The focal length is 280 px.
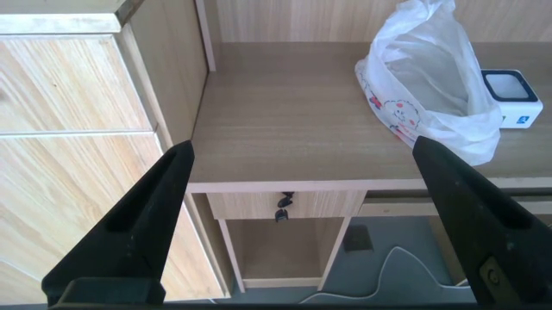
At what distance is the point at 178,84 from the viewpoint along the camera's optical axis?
0.452 m

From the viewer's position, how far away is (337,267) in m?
1.072

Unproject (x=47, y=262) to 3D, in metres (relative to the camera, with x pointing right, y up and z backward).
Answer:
(-0.565, -0.248, -0.699)

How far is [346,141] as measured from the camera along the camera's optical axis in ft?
1.709

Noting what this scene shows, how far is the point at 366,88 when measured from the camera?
575 mm

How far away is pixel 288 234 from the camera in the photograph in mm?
1001

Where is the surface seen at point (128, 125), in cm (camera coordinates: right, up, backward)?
(-19.1, 4.8, -36.9)

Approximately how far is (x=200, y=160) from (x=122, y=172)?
0.396ft

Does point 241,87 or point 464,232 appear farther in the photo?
point 241,87

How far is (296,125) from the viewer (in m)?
0.547

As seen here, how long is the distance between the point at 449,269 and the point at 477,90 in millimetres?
813

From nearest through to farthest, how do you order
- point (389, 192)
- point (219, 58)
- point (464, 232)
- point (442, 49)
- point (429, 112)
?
point (464, 232) < point (429, 112) < point (389, 192) < point (442, 49) < point (219, 58)

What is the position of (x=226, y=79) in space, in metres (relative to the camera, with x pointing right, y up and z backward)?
(-0.110, 0.186, -0.640)

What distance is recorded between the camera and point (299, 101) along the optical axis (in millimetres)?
594

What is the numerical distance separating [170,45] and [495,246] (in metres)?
0.442

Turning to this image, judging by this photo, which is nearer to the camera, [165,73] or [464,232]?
[464,232]

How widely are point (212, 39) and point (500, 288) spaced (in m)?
0.664

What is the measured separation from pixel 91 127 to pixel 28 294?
896 mm

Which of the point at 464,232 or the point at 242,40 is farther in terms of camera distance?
the point at 242,40

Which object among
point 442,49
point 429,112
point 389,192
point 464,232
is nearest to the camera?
point 464,232

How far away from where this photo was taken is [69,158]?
0.411 meters

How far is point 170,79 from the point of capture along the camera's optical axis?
41.2cm

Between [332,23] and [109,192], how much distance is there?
63.2 cm
